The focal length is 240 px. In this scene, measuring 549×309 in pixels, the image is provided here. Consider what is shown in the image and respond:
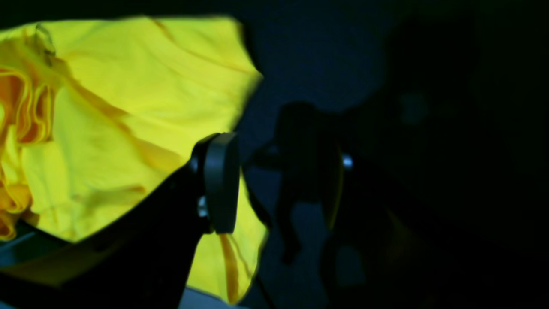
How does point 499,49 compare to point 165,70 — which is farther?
point 165,70

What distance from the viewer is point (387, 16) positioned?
142 mm

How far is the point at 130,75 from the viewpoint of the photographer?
0.193 m

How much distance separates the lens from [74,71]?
0.208 meters

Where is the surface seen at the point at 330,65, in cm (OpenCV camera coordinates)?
(3.6, -5.9, 15.5)

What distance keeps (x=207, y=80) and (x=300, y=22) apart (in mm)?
77

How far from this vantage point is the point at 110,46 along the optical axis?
0.637ft

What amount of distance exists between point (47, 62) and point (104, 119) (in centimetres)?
8.3

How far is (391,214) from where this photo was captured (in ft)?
0.200

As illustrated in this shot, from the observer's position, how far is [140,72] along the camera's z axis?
0.190 m

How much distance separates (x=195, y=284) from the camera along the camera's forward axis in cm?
21.3

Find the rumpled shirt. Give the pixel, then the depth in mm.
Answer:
[121,112], 202 mm

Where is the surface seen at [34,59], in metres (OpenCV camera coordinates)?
(-0.216, -0.085, 0.206)

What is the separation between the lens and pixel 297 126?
16.7cm

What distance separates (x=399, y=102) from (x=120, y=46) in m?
0.218

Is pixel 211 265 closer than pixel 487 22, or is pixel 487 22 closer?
pixel 487 22

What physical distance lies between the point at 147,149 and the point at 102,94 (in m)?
0.065

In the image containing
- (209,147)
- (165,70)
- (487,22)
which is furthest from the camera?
(165,70)
